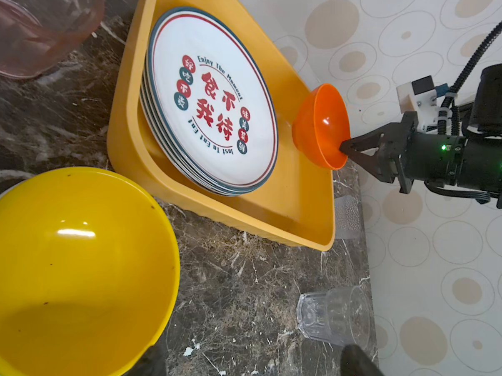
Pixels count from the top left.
Query: Which half of the photo could be discarded by mistake without losing the yellow bowl @ x=66, y=279, left or right?
Result: Right
Query: Turning the picture 90 degrees clockwise into portrait, which half would hold the yellow bowl @ x=66, y=279, the bottom or top?
Result: Top
